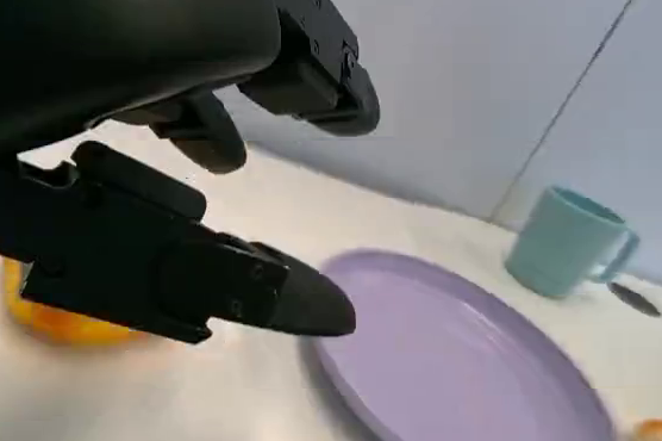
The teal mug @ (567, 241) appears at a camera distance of 420 mm.
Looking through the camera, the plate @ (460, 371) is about 299 mm away.
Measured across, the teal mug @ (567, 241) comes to 96 mm.
